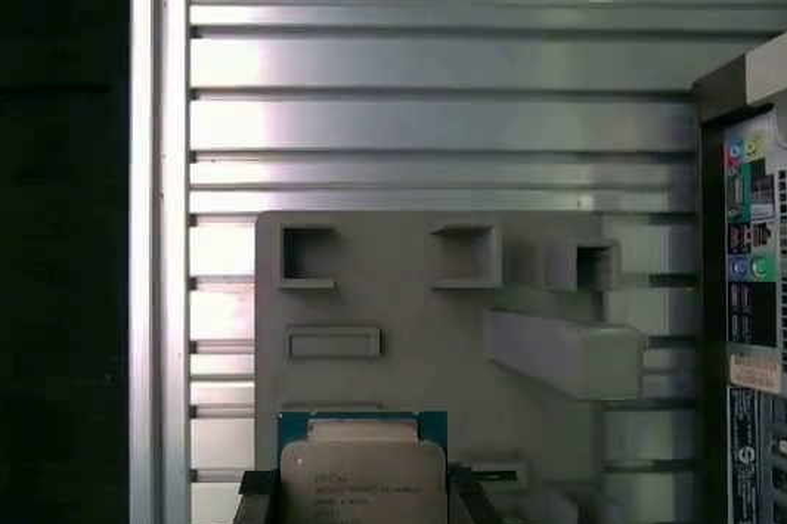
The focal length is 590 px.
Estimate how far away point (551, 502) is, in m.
0.348
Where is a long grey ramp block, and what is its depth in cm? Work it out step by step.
Position in the image: (592, 362)
Endpoints: (558, 389), (567, 320)
Size in the image = √((567 − 558)² + (389 − 320)²) = 70 px
True size ≈ 2.9 cm
Distance = focal length × true size ÷ size in the image = 590 × 2.9 ÷ 70 = 24.4 cm
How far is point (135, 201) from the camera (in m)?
0.366
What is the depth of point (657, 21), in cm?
37.8
